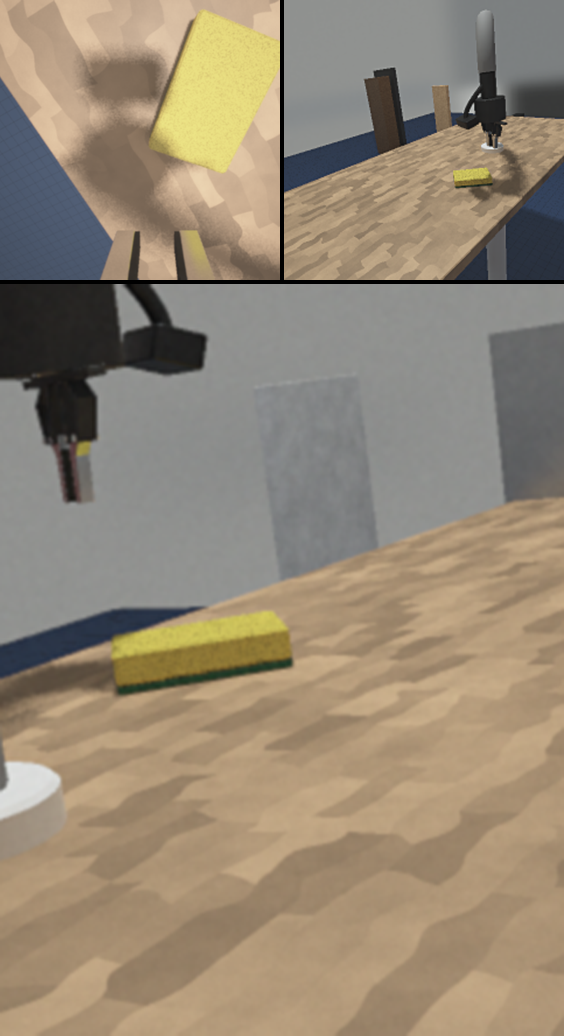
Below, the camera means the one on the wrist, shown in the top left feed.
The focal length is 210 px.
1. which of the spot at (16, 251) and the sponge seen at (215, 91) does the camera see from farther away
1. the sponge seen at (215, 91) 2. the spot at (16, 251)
2.
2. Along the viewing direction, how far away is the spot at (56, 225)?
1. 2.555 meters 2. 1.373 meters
2.
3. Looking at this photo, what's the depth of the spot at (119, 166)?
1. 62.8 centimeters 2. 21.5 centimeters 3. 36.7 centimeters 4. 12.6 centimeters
2.
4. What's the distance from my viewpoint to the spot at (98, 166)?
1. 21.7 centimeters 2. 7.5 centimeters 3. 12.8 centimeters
1.
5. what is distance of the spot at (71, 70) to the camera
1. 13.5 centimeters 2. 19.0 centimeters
2.
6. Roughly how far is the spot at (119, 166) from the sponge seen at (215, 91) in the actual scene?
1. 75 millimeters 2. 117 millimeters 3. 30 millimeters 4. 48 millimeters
2.
